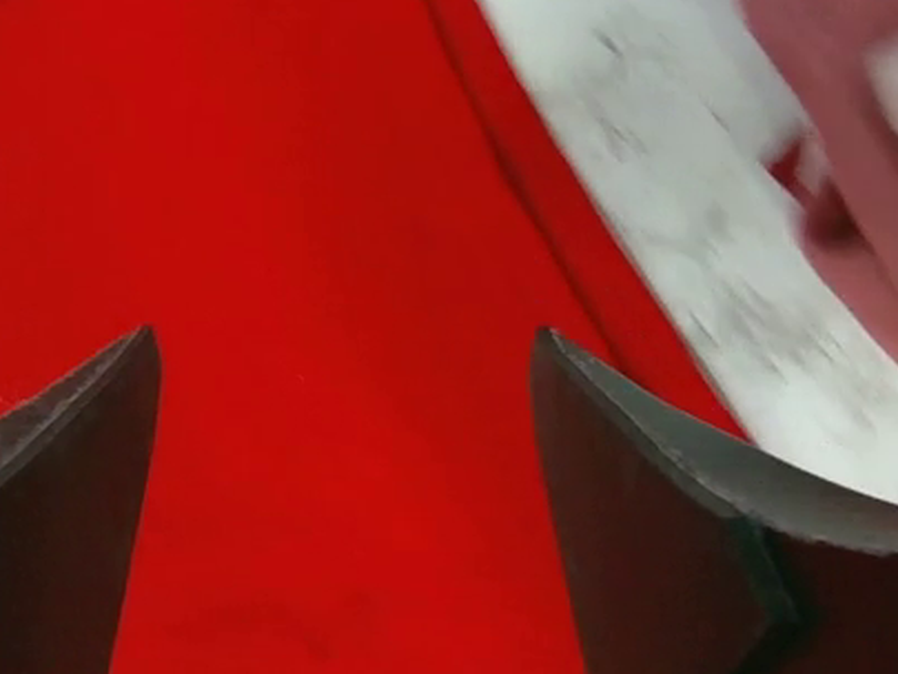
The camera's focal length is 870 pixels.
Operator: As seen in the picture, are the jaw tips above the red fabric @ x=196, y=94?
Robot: No.
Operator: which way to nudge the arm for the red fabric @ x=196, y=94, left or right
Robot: The red fabric @ x=196, y=94? left.
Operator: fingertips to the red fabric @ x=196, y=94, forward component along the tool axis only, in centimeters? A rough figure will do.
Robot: 14cm ahead.
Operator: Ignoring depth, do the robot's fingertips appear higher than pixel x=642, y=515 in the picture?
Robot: Yes.
